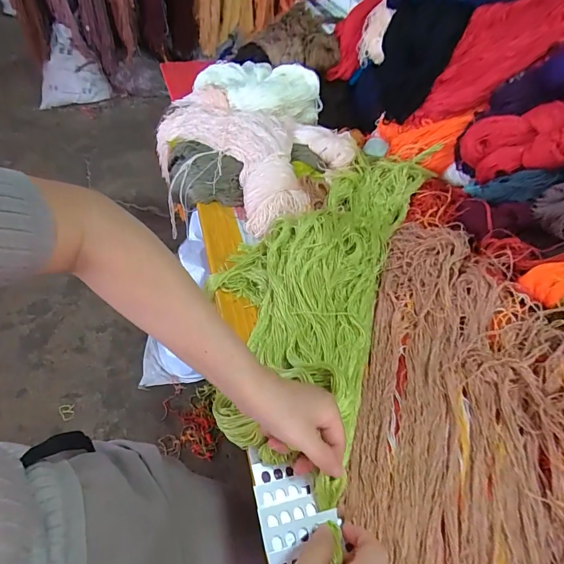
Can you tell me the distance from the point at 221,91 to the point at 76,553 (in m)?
0.801

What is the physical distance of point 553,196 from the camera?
1.620 ft

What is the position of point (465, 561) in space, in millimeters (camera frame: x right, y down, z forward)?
(158, 248, 347)

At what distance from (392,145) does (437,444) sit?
52.8cm

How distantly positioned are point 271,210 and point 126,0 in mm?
1772

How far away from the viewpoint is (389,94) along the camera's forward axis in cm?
74.4

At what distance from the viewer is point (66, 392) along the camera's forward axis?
0.978m

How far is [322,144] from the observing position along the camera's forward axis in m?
0.672

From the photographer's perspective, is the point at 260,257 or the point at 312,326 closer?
the point at 312,326

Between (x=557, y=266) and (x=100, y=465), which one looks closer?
(x=100, y=465)

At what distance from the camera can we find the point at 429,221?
60.0cm

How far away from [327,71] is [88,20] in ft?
5.692

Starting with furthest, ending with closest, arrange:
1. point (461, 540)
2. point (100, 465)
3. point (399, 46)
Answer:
point (399, 46) → point (100, 465) → point (461, 540)

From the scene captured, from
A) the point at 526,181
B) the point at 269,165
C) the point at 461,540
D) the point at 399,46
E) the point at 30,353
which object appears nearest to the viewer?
the point at 461,540

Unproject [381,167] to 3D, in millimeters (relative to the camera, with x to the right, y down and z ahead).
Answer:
(163, -194, 672)

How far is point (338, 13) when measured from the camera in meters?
0.956

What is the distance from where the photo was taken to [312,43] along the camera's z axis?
847mm

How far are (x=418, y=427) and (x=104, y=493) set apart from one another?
0.344 meters

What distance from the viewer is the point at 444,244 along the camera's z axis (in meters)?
0.530

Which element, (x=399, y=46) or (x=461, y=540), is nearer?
(x=461, y=540)

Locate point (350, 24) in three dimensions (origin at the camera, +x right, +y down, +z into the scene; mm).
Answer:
(135, -544, 828)

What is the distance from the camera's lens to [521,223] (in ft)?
1.724

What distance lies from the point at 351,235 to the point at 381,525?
34.7 centimetres
